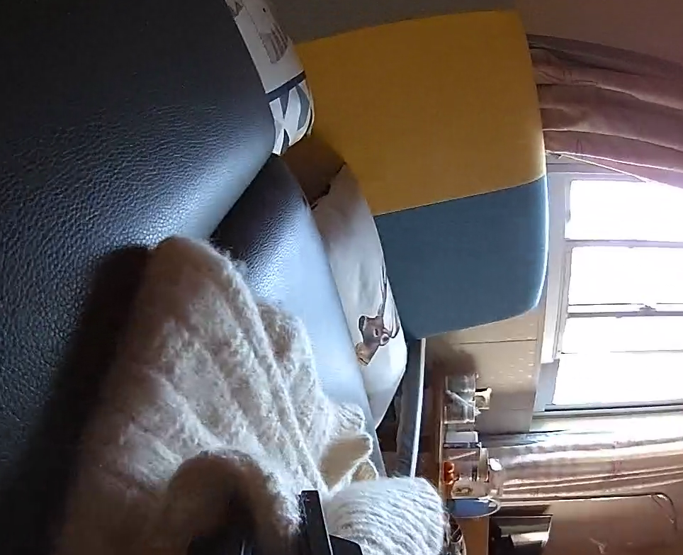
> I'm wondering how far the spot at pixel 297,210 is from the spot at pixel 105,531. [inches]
10.4
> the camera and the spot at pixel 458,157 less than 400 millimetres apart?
no
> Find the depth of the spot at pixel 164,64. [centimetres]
18.3
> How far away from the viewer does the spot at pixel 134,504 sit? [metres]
0.093
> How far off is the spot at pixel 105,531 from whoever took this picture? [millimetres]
87
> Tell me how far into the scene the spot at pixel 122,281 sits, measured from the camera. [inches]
5.6
